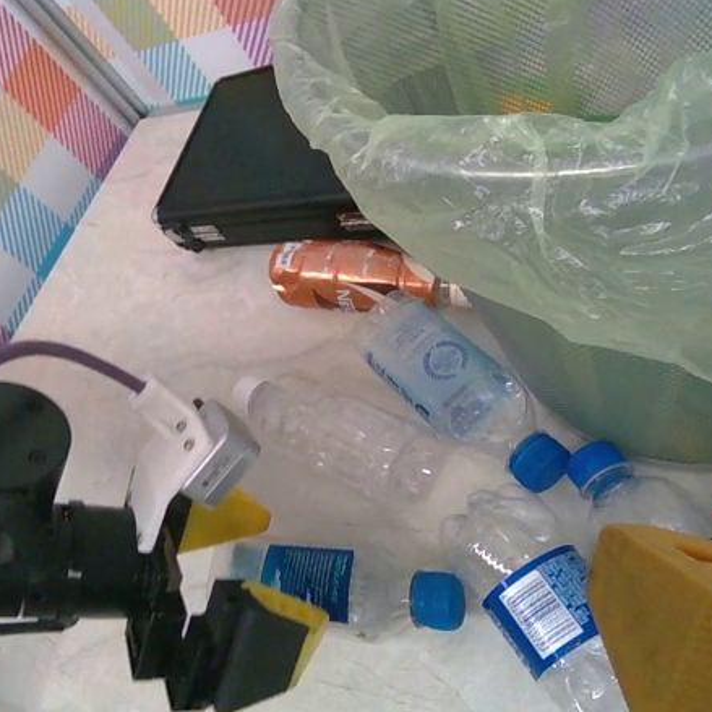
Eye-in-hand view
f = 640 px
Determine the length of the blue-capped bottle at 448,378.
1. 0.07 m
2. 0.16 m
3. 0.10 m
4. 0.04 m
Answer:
2
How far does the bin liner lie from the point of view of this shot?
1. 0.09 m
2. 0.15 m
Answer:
2
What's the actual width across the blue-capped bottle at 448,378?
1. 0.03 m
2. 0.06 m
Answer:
2
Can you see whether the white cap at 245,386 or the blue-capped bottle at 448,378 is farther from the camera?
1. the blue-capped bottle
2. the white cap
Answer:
2
